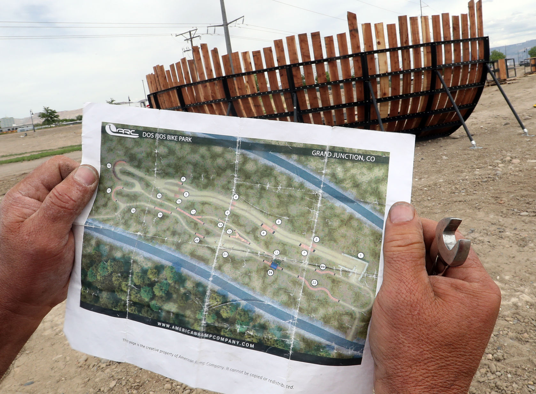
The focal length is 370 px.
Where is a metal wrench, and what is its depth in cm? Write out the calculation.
Pixel: (448, 247)
Endpoints: (444, 274), (454, 217)
Apparent span = sqrt((454 - 444)^2 + (274 - 217)^2) = 58 px
True span: about 4.4 cm
Depth = focal length * true span / apparent span = 370 * 4.4 / 58 = 28.1 cm
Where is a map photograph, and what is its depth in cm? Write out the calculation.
Pixel: (237, 240)
Endpoints: (91, 212), (378, 265)
Apparent span = sqrt((378 - 91)^2 + (265 - 212)^2) = 292 px
True span: about 25.2 cm
Depth = focal length * true span / apparent span = 370 * 25.2 / 292 = 31.9 cm
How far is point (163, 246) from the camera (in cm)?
32.6
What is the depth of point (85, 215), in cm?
34.1
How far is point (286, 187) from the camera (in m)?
0.32
